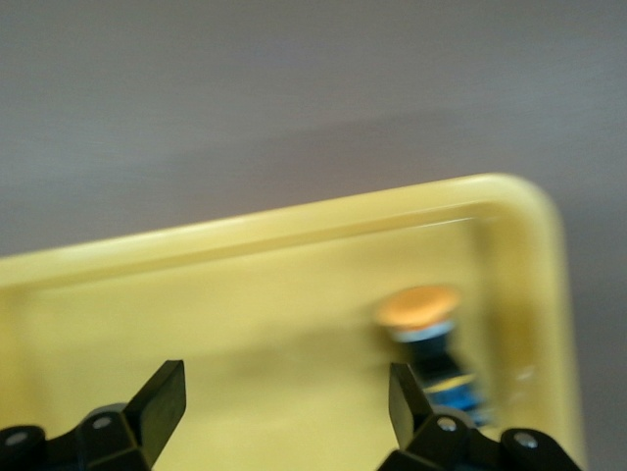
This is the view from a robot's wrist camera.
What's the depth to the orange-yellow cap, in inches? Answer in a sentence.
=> From where the picture was taken, the orange-yellow cap is about 7.9 inches away.
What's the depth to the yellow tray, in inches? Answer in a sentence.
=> From where the picture was taken, the yellow tray is about 8.9 inches away.
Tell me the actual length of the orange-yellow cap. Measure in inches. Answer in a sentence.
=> The span of the orange-yellow cap along its longest direction is 2.0 inches.
